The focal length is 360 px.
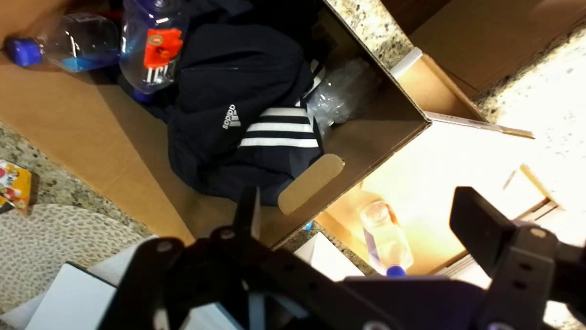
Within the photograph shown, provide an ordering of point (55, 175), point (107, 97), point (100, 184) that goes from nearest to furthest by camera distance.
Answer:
point (100, 184)
point (107, 97)
point (55, 175)

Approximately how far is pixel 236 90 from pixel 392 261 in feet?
1.154

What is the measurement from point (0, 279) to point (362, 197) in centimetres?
70.0

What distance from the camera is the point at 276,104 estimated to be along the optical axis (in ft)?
1.513

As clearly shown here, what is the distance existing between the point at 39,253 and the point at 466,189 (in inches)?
28.59

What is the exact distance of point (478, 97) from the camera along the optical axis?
61.0 centimetres

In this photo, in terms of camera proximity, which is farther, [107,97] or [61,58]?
[107,97]

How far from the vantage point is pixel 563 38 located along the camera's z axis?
0.552 metres

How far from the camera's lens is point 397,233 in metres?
0.596

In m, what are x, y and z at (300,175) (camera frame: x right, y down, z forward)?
(0.010, 0.013, 0.452)

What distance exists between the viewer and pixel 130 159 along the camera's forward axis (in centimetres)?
47.5

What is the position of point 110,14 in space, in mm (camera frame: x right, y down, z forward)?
(-253, -209, 494)

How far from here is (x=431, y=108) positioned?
593 millimetres

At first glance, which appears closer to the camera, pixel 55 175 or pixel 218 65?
pixel 218 65

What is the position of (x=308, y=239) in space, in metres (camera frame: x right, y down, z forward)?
(0.031, 0.147, 0.702)

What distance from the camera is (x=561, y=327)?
2.665ft

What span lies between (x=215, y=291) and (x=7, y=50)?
0.474m

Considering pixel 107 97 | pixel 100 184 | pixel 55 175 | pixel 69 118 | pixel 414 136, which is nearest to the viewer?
pixel 414 136

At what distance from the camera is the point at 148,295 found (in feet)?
0.284

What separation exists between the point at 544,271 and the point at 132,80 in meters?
0.500

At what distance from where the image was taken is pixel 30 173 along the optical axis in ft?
1.789

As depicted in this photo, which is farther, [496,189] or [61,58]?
[496,189]

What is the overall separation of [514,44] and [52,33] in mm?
779
